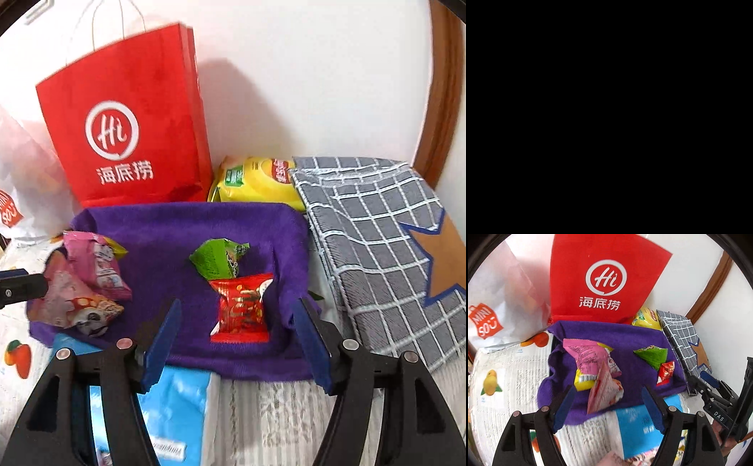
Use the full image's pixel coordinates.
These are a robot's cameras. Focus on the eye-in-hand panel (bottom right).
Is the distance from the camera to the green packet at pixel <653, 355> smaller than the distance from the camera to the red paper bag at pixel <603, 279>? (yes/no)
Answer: no
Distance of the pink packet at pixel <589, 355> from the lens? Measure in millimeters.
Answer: 179 mm
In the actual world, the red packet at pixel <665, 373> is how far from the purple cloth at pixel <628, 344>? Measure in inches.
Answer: 5.1 in
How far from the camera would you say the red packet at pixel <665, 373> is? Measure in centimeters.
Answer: 24.7 cm
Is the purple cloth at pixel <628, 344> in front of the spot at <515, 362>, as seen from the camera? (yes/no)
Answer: no
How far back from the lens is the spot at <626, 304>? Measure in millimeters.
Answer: 242 mm
